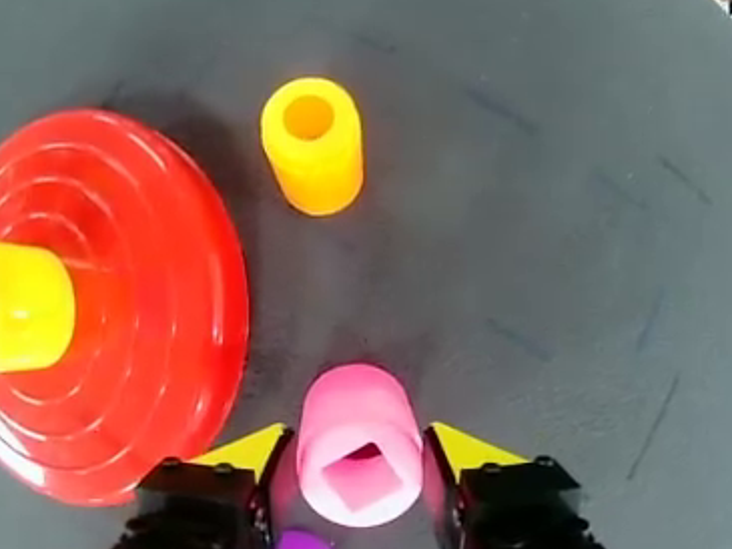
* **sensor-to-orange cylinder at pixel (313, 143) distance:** 11 cm
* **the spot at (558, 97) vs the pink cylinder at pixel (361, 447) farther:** the spot at (558, 97)
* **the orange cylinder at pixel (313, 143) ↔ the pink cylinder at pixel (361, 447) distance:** 8 cm
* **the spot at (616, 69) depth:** 16 cm
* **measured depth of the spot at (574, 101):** 16 cm
